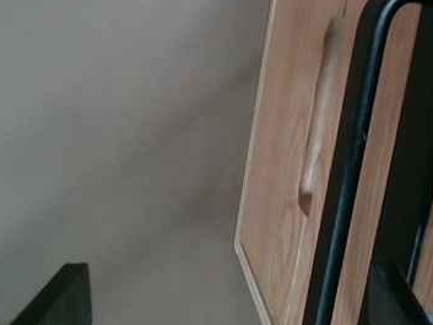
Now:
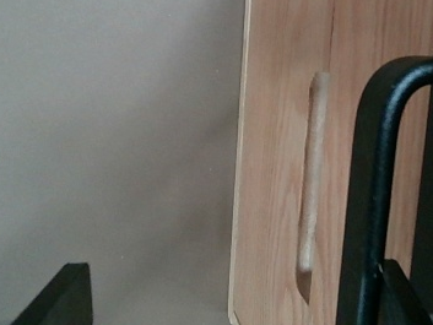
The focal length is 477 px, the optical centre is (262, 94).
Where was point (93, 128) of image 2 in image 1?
[133, 63]
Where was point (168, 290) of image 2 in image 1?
[184, 215]
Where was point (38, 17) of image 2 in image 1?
out of view
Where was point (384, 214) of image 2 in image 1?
[365, 104]
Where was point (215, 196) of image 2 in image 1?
[233, 137]
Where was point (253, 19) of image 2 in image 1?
out of view
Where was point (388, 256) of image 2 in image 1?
[371, 159]
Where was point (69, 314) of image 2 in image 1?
on the gripper
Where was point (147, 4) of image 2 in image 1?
out of view
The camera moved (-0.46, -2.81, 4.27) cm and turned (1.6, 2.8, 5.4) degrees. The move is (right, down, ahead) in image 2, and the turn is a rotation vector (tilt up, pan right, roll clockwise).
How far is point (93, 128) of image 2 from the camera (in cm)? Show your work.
Same point in image 1: (133, 63)
Lens distortion: small
Without the rotation = (133, 63) rotated by (-1.6, -2.8, -5.4) degrees = (106, 90)
Parallax in y = 90 - 128 = -38 px
Pixels from centre = 90 - 94 = -4 px
Depth = (focal length * move down - pixels from centre * move ahead) / parallax = (477 * (-2.81) - (-4) * 4.27) / (-38) = (-1340.37 - (-17.08)) / (-38) = -1323.29 / (-38) = 34.8 cm
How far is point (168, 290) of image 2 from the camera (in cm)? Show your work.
Same point in image 1: (184, 215)
Lens distortion: small
Without the rotation = (184, 215) rotated by (-1.6, -2.8, -5.4) degrees = (172, 238)
Parallax in y = 238 - 290 = -52 px
Pixels from centre = 238 - 94 = 144 px
Depth = (focal length * move down - pixels from centre * move ahead) / parallax = (477 * (-2.81) - 144 * 4.27) / (-52) = (-1340.37 - 614.88) / (-52) = -1955.25 / (-52) = 37.6 cm
